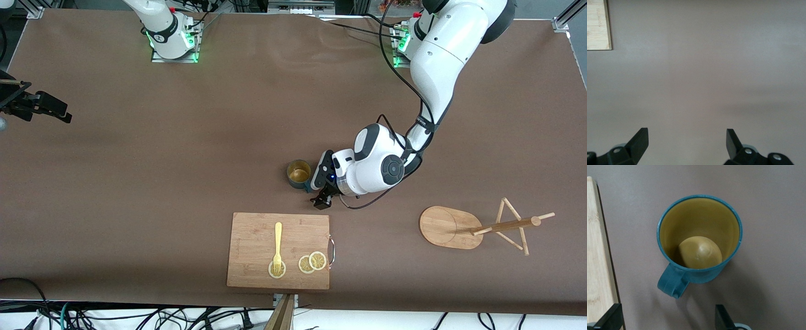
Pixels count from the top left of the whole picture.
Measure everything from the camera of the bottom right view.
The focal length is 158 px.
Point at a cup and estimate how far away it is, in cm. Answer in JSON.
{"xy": [699, 239], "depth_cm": 25.2}
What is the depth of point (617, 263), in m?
0.251
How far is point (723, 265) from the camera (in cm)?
14.8
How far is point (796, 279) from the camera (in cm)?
21.7
